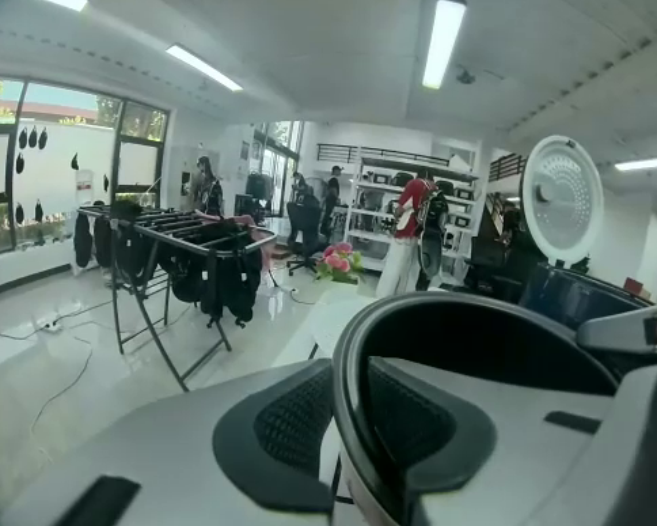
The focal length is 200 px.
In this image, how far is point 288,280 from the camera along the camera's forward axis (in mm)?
2636

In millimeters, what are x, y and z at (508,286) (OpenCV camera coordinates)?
(1358, 181, 1213)

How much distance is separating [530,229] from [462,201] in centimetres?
304.7

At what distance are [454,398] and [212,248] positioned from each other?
80.7 centimetres

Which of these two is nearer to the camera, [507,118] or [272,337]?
[272,337]

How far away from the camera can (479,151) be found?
8.813 ft

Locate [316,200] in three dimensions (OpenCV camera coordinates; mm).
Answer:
(-157, -810, 2598)

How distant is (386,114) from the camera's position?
2980 millimetres

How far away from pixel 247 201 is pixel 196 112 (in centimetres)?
222.3

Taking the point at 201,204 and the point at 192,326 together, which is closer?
the point at 192,326

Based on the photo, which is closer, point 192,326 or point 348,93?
point 192,326

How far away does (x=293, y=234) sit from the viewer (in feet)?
9.076

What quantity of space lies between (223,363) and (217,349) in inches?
5.79

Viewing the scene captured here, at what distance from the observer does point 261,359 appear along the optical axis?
1349 mm

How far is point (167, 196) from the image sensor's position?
317.9 cm

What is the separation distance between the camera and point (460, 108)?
2256mm

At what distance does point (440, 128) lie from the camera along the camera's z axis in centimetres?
279.1

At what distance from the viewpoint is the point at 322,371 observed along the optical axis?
95mm

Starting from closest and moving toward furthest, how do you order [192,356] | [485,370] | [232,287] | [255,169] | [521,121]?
[485,370]
[232,287]
[192,356]
[521,121]
[255,169]

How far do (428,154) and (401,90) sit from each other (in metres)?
1.866

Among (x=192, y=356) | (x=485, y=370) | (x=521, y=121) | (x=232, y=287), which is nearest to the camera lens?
(x=485, y=370)

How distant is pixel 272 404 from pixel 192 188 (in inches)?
169.11

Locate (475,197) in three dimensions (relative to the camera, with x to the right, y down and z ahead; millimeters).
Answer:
(2286, -1035, 2647)
